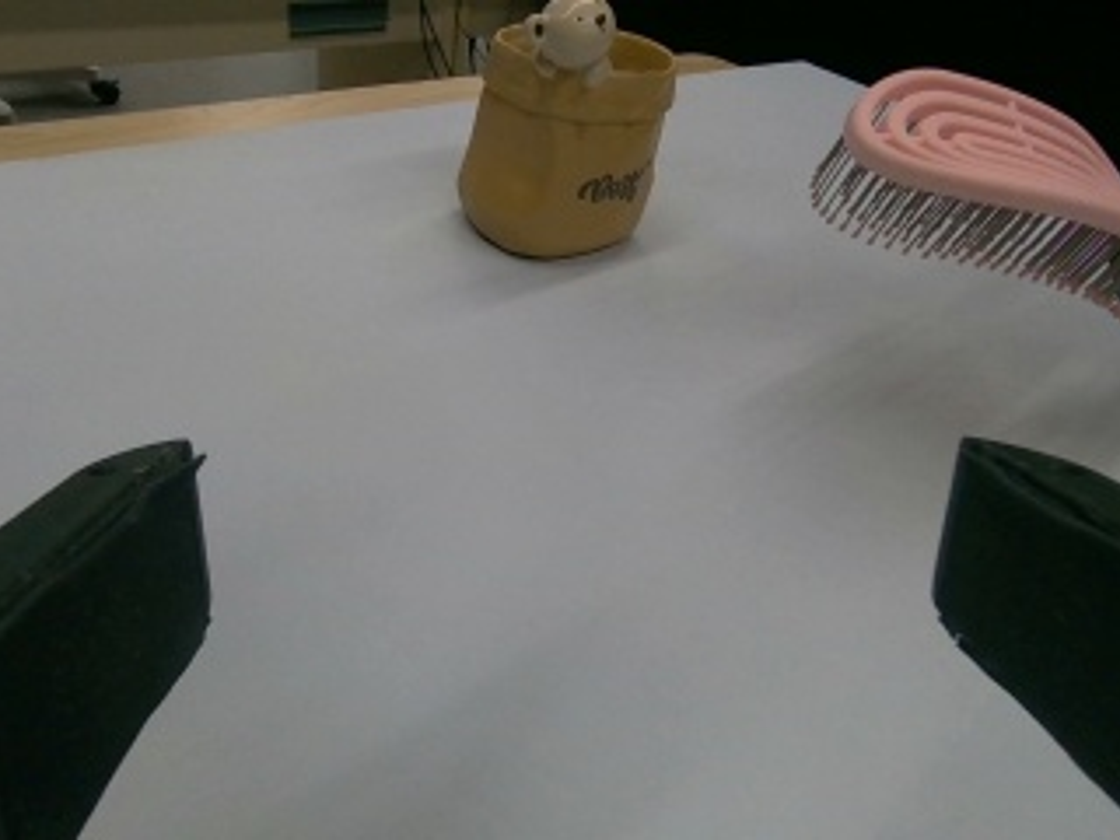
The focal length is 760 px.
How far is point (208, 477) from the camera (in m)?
0.21
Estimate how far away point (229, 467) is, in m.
0.21
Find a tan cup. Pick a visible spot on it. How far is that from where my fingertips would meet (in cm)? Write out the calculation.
Where the fingertips would meet: at (555, 470), depth ~ 11.4 cm
Tan cup: at (565, 138), depth ~ 29.0 cm
Forward = object depth - fingertip depth = 29.0 - 11.4 = 17.6 cm
Right of the fingertips ~ 1.9 cm
Down from the fingertips ~ -11.6 cm
Distance = sqrt(forward**2 + right**2 + down**2) = sqrt(17.6**2 + 1.9**2 + (-11.6)**2) = 21.2 cm
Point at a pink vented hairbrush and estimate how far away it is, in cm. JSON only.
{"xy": [960, 173], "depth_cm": 20.5}
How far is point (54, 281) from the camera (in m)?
0.27
